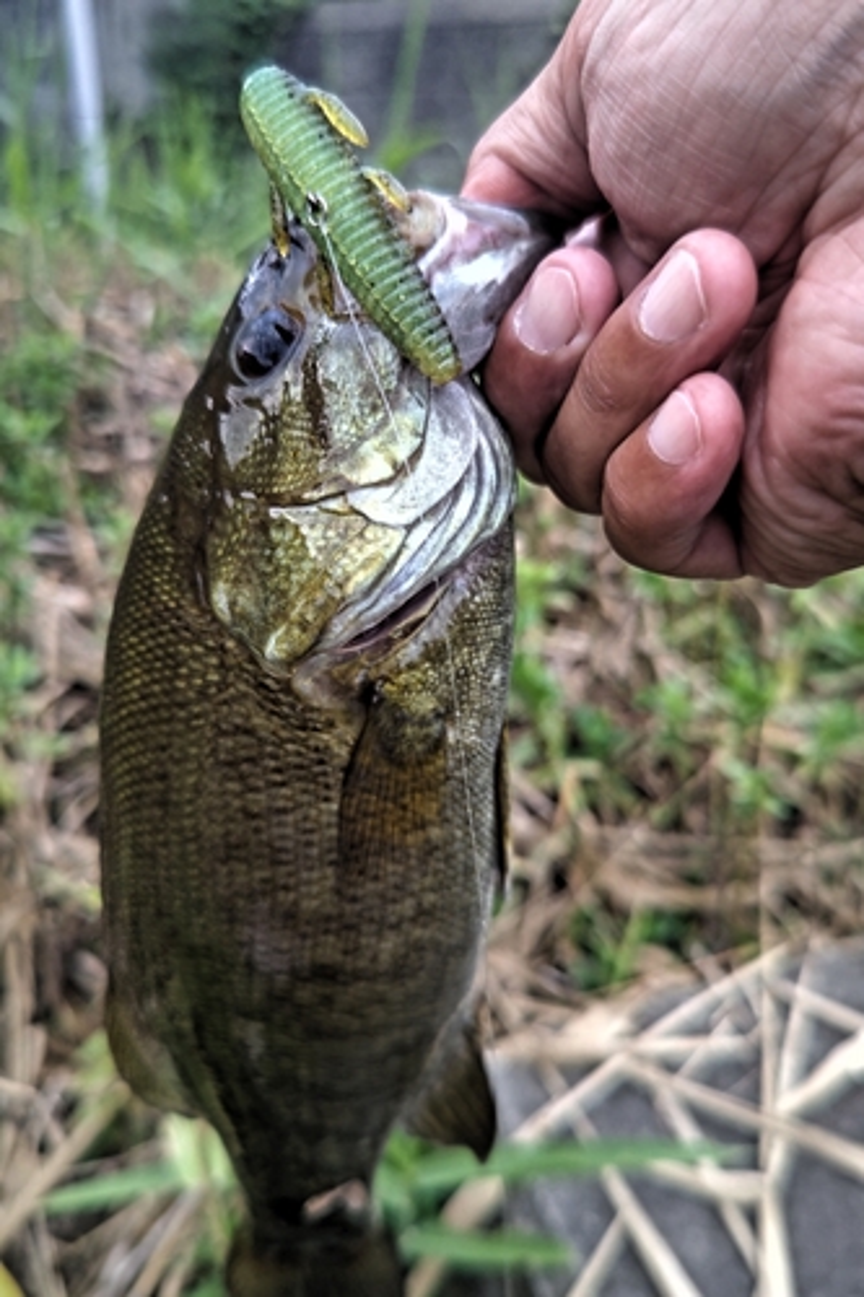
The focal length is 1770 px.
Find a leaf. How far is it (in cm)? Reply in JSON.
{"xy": [551, 1160], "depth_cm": 75.7}
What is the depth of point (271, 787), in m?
0.618
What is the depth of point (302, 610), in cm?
59.9
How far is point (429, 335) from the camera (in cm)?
55.0
